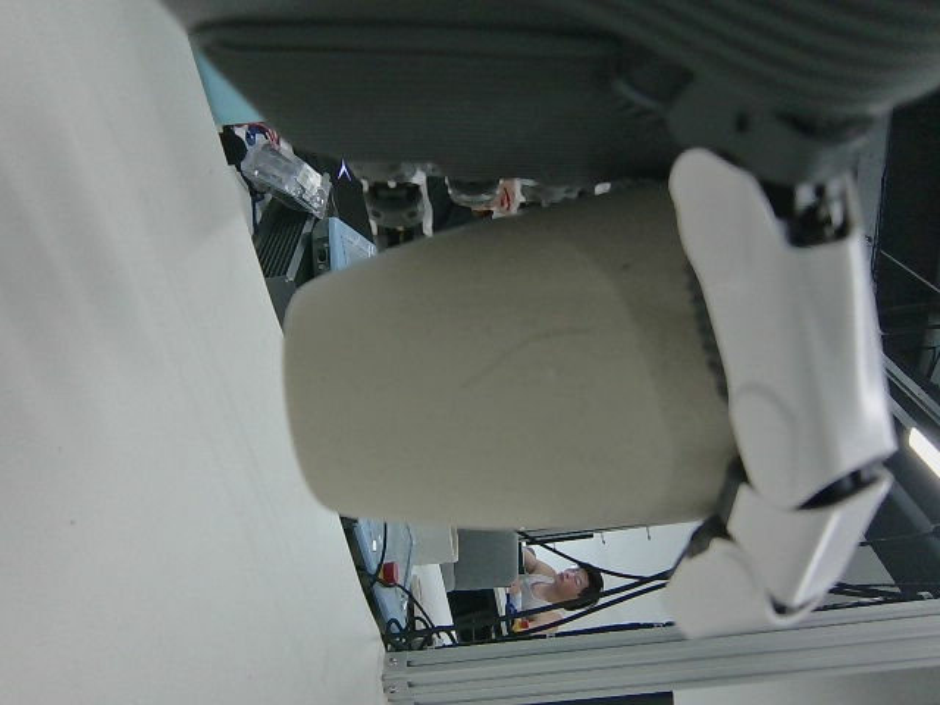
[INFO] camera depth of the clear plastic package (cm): 72.1
